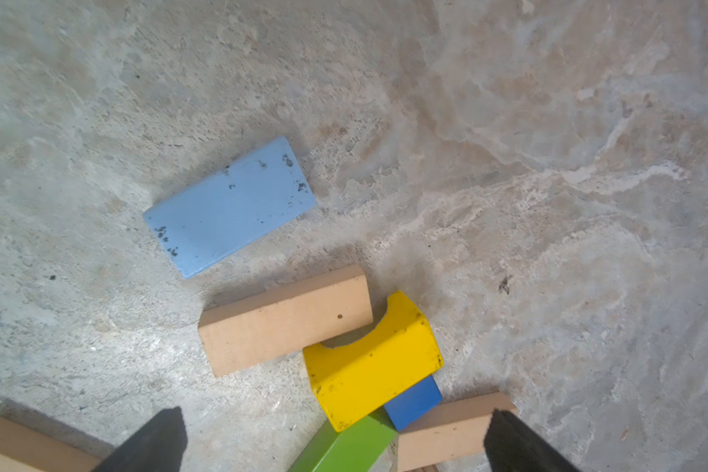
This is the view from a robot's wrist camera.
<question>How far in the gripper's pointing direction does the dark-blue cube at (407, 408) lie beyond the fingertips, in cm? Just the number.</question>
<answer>6.0</answer>
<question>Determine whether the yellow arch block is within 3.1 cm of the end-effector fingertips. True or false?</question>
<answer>false</answer>
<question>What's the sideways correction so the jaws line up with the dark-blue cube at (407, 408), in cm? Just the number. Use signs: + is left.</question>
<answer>-3.9</answer>
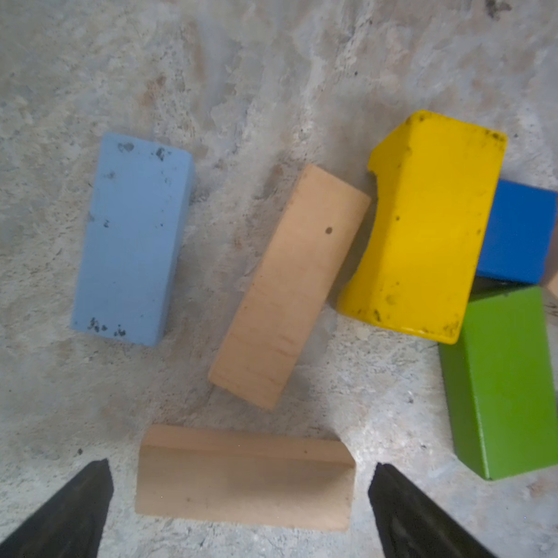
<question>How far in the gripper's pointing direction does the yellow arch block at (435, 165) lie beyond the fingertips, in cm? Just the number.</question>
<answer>3.3</answer>
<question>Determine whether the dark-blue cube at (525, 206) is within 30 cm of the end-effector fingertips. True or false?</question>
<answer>true</answer>
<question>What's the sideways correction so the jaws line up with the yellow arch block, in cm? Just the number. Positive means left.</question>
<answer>-5.6</answer>
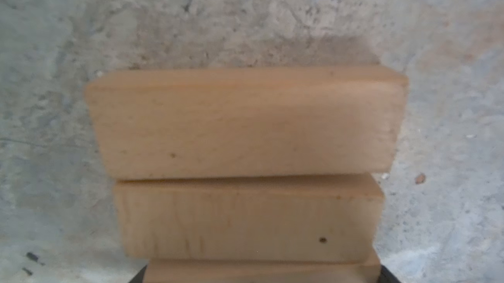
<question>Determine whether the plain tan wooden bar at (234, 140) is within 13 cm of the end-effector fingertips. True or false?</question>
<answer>true</answer>
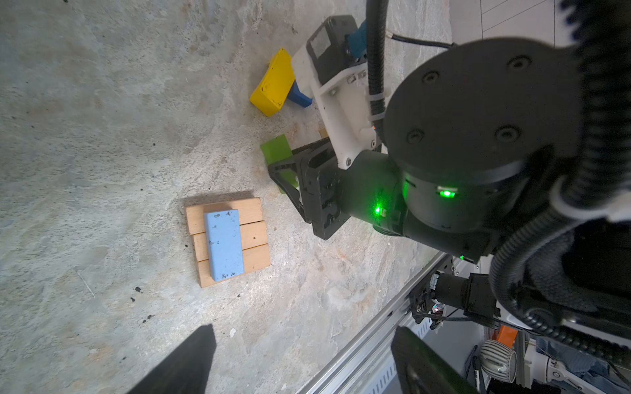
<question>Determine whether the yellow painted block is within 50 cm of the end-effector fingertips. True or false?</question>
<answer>true</answer>
